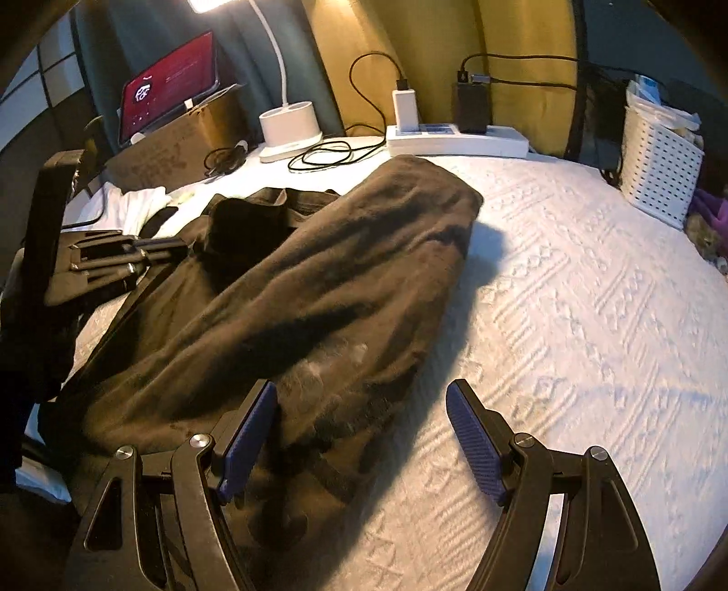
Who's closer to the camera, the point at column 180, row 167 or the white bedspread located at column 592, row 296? the white bedspread located at column 592, row 296
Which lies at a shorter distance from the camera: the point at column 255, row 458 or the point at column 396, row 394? the point at column 255, row 458
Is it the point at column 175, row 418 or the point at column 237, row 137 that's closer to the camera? the point at column 175, row 418
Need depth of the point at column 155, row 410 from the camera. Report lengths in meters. 0.112m
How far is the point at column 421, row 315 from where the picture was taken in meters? 0.135m
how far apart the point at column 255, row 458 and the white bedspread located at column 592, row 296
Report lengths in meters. 0.210m
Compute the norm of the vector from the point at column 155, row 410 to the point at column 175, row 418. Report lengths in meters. 0.014m
